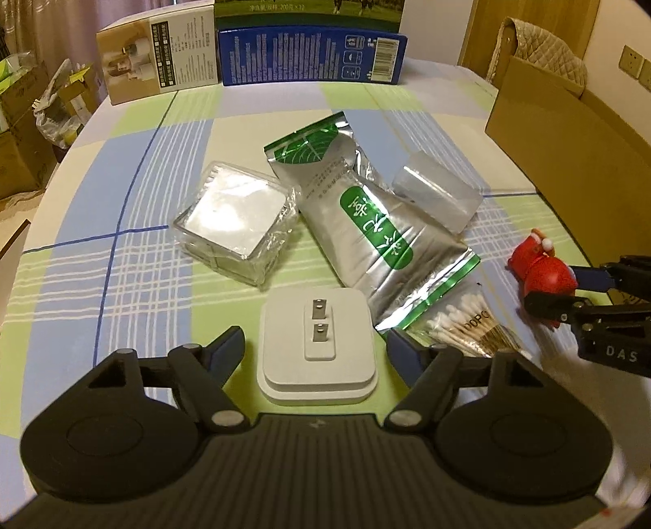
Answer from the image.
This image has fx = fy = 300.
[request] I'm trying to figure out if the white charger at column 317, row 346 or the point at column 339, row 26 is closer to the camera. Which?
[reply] Pretty sure it's the white charger at column 317, row 346.
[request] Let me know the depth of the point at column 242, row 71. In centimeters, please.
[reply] Its depth is about 37.1 centimeters.
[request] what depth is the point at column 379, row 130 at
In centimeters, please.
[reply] The depth is 32.9 centimeters.
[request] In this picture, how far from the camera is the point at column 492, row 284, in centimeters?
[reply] Roughly 21.0 centimeters from the viewpoint.
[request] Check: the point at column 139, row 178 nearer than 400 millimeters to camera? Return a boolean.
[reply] True
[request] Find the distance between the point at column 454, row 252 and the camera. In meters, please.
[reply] 0.185 meters from the camera.
